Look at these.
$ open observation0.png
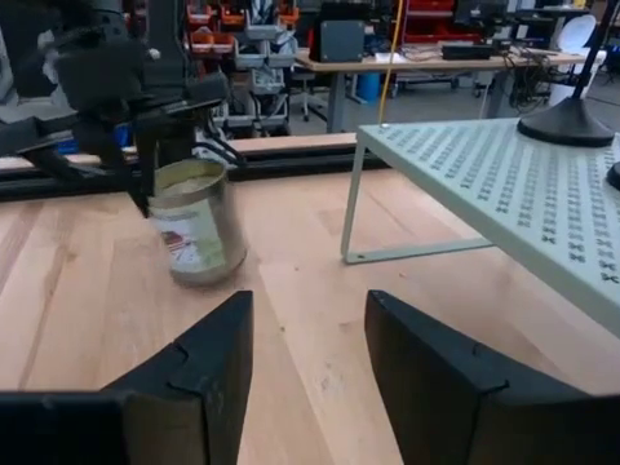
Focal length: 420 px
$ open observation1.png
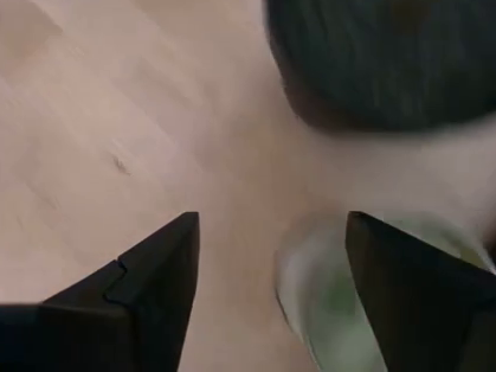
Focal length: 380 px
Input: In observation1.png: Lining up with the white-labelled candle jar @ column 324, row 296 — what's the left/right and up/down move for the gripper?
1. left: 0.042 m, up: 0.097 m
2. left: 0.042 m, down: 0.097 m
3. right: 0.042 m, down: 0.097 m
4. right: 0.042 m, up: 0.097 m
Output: 3
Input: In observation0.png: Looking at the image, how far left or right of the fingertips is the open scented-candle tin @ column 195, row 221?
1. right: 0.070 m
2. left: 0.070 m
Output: 2
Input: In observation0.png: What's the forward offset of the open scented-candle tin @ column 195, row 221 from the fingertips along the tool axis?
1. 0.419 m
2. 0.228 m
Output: 2
